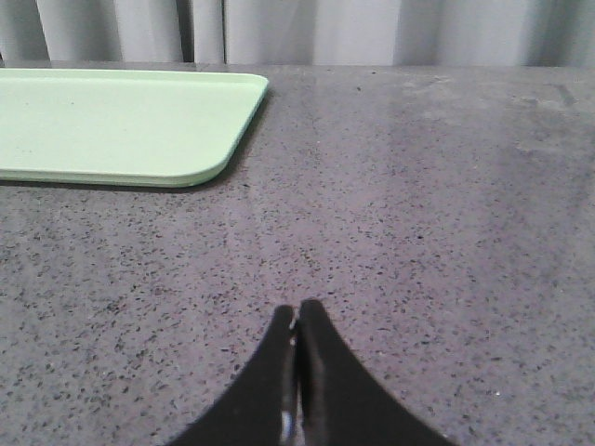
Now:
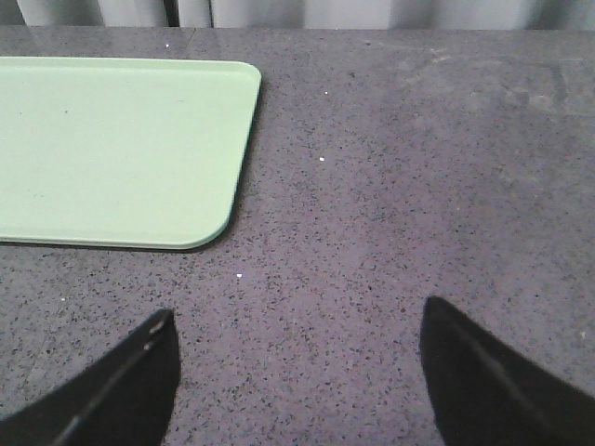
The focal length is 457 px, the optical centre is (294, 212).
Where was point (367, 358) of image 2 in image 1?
[379, 273]
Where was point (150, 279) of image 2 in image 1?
[131, 210]
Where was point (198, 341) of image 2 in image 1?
[178, 257]
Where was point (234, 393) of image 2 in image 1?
[215, 299]
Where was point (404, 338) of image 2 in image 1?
[423, 258]
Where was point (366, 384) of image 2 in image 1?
[379, 294]
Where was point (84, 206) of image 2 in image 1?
[72, 160]
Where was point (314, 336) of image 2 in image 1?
[316, 255]
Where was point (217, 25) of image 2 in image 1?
[229, 62]
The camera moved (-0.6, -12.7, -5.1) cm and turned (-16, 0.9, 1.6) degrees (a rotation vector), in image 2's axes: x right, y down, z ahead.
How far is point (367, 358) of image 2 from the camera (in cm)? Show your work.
In image 1: (379, 273)
Lens distortion: small
With the camera's turn undone = (379, 273) rotated by (16, -0.9, -1.6) degrees = (372, 142)
Parallax in y = 142 - 358 = -216 px
Pixels from centre = 142 - 212 = -70 px
Depth = (focal length * move down - pixels from centre * move ahead) / parallax = (457 * (-12.7) - (-70) * (-5.1)) / (-216) = (-5803.9 - 357) / (-216) = -6160.9 / (-216) = 28.5 cm
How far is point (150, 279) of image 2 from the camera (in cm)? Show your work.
In image 1: (131, 210)
Lens distortion: small
With the camera's turn undone = (131, 210) rotated by (16, -0.9, -1.6) degrees = (114, 83)
Parallax in y = 83 - 279 = -196 px
Pixels from centre = 83 - 212 = -129 px
Depth = (focal length * move down - pixels from centre * move ahead) / parallax = (457 * (-12.7) - (-129) * (-5.1)) / (-196) = (-5803.9 - 657.9) / (-196) = -6461.8 / (-196) = 33.0 cm
